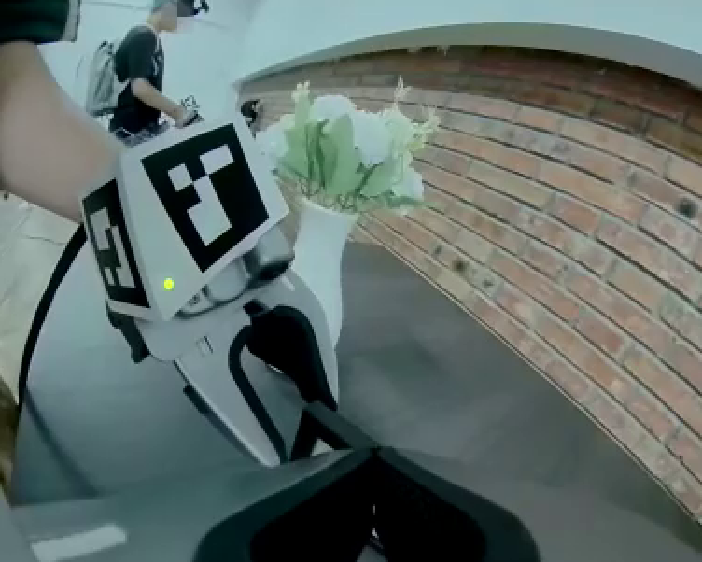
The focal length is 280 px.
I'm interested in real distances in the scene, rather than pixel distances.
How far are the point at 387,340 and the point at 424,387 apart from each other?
110 mm

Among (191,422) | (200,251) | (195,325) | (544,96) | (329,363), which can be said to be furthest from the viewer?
(544,96)

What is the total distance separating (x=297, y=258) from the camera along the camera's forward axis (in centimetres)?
30.6

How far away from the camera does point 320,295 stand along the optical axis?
311 mm

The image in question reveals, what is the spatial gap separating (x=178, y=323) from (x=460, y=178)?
2.566 feet

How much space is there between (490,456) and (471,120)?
2.658 feet

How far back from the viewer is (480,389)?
421mm

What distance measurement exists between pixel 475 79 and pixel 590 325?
72.4 cm

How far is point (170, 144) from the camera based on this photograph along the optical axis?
9.7 centimetres

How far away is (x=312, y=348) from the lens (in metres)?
0.197

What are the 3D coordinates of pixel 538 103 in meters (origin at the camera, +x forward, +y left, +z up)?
(0.547, -0.435, 0.442)

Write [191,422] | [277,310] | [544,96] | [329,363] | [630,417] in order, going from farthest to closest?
[544,96] → [630,417] → [191,422] → [329,363] → [277,310]

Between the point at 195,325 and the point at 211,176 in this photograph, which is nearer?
the point at 211,176

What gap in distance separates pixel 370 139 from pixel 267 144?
0.335 ft

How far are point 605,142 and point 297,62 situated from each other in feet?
5.661

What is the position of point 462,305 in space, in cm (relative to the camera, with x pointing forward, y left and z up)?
(71.7, -29.6, -6.2)

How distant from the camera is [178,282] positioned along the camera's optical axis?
104 mm

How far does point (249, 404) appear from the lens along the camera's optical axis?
0.491 ft

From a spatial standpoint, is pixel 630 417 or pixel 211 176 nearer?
pixel 211 176

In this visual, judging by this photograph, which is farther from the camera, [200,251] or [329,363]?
[329,363]

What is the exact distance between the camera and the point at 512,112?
23.79 inches

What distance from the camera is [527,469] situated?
0.938ft

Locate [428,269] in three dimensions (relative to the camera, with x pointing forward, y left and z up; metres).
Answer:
(0.819, -0.228, 0.036)
